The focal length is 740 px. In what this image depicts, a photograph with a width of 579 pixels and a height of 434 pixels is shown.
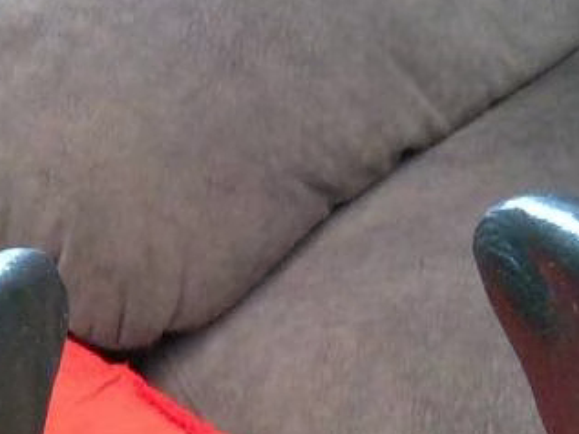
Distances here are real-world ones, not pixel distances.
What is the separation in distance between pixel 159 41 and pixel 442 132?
18.6 centimetres

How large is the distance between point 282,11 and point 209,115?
0.260 feet

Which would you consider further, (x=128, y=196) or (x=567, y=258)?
(x=128, y=196)

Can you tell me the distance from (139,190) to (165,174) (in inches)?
0.58

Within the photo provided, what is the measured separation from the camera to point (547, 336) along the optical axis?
9.2 centimetres

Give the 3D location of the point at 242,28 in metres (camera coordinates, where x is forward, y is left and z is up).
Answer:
(0.384, 0.025, 0.095)

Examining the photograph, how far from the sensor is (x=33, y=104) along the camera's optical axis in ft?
1.091

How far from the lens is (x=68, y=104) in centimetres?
33.5

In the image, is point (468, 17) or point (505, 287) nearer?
point (505, 287)

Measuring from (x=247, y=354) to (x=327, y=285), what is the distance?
0.176 feet

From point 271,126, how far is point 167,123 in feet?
0.183

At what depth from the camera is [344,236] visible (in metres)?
0.399

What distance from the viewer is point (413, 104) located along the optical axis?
1.443 ft

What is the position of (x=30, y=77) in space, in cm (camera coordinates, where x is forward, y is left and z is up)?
(33.8, 12.0, 6.5)

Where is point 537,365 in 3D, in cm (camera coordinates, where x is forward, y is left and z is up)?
(9.5, -3.1, -1.9)

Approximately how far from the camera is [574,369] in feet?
0.284

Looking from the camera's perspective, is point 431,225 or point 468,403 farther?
point 431,225

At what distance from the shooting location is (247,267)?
1.211 ft

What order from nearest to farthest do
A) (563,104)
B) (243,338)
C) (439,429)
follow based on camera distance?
(439,429)
(243,338)
(563,104)

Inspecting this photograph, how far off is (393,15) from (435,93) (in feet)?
0.169

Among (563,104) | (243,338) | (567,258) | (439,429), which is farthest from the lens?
(563,104)

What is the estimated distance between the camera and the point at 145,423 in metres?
0.288

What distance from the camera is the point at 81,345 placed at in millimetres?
342
